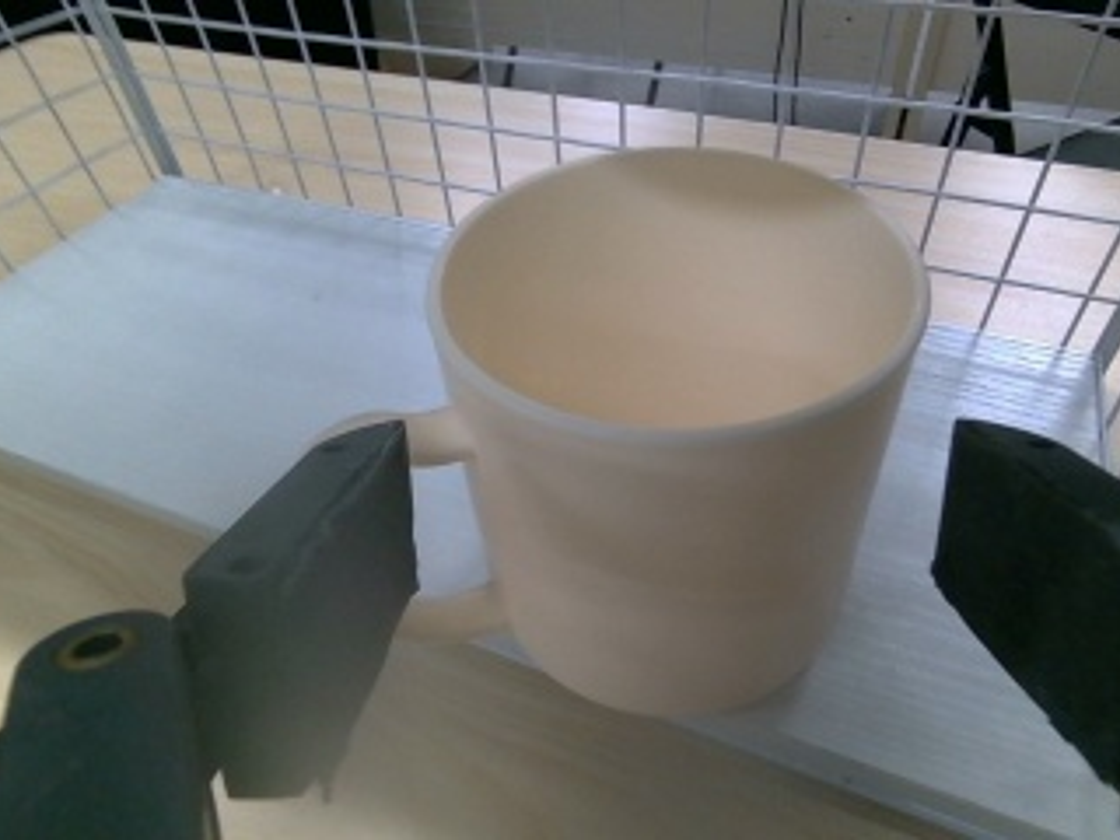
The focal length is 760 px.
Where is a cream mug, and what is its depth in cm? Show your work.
Pixel: (677, 295)
Edges: (564, 685), (722, 151)
Size in pixels = sqrt((722 - 564)^2 + (685 - 151)^2) = 557 px
Real size: about 11.0 cm
Distance from the camera = focal length * real size / size in pixels = 760 * 11.0 / 557 = 15.0 cm
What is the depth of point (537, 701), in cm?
18.5
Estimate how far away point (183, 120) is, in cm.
42.0
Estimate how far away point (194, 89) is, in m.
0.454
